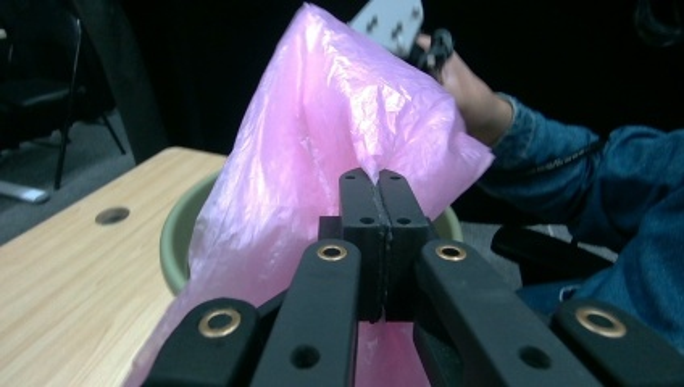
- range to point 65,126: 1.77 m.
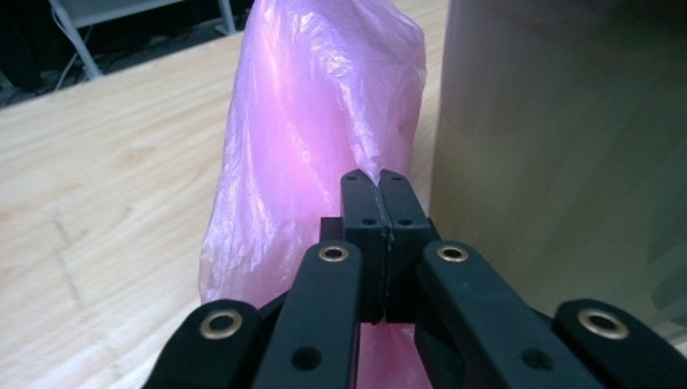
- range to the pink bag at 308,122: 0.16 m.
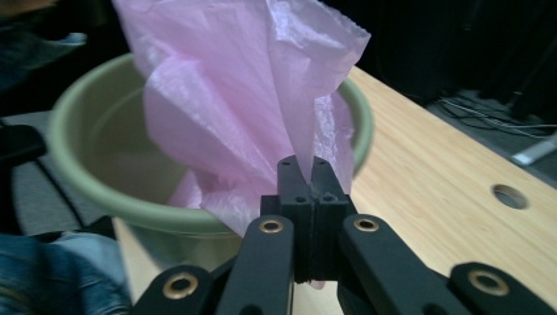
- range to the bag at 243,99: 0.15 m.
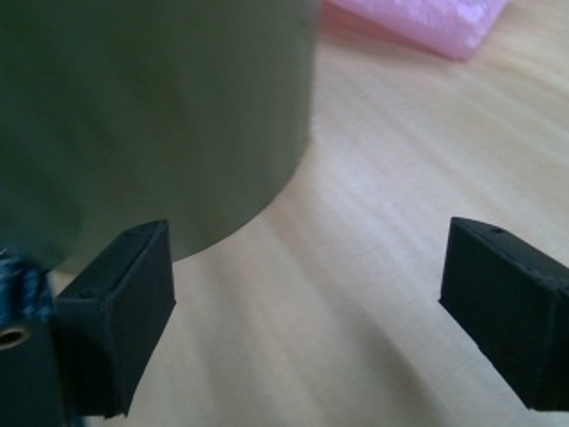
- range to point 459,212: 0.15 m.
